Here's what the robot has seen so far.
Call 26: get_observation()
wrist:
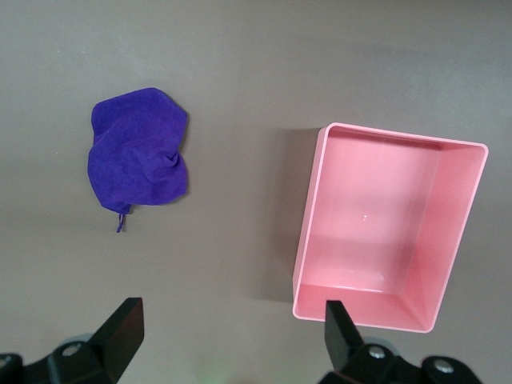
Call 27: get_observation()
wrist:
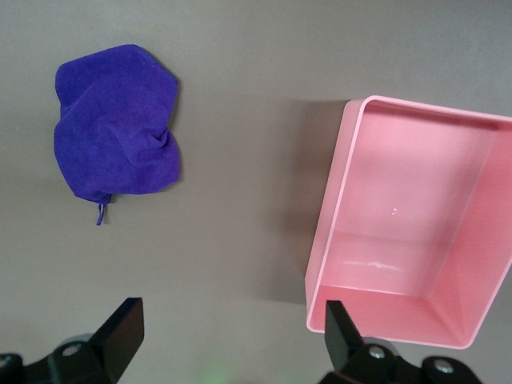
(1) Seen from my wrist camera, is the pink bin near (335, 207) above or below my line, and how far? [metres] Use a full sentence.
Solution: Seen from the wrist camera, the pink bin near (335, 207) sits off the gripper axis vertically, at 0.018 m up.
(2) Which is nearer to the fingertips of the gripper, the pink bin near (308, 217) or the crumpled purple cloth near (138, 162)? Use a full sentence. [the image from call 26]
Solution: For the pink bin near (308, 217) versus the crumpled purple cloth near (138, 162), the item nearer the tool tip is the pink bin.
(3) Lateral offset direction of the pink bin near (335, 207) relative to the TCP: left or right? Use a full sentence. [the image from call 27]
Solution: The pink bin near (335, 207) lies to the gripper's right.
